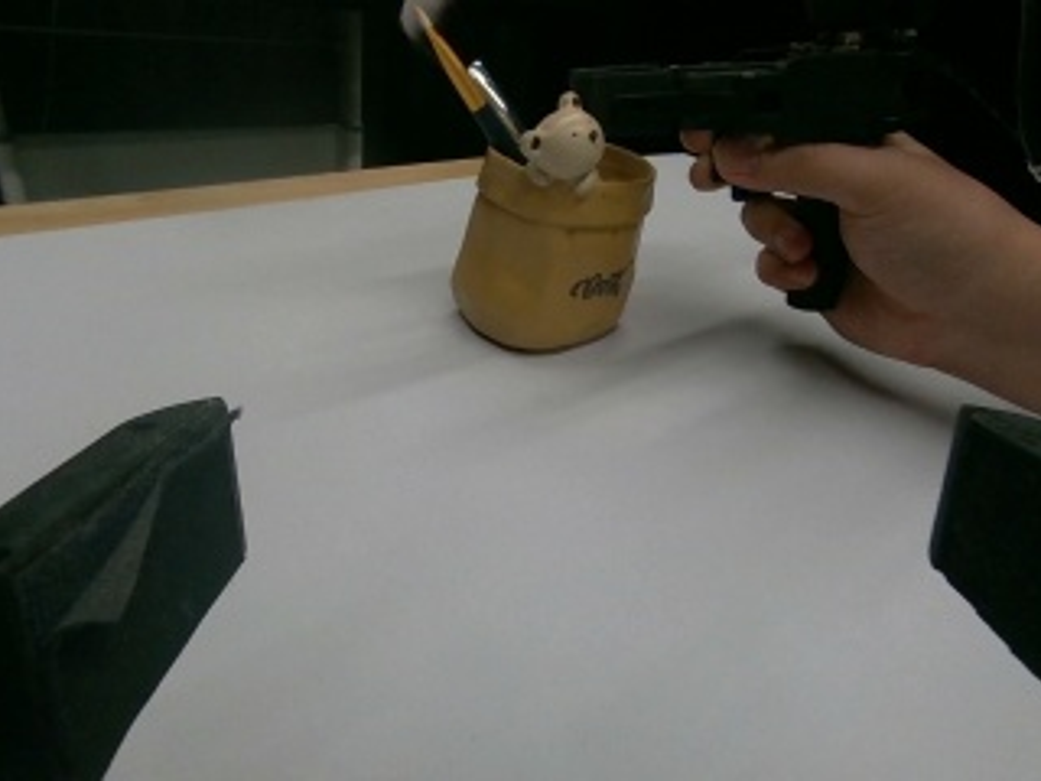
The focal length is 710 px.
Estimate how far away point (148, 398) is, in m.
0.25
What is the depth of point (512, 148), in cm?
27.9
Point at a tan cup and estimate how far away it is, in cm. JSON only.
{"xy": [551, 245], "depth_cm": 28.7}
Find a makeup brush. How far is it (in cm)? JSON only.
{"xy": [502, 122], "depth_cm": 27.5}
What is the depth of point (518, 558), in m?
0.21
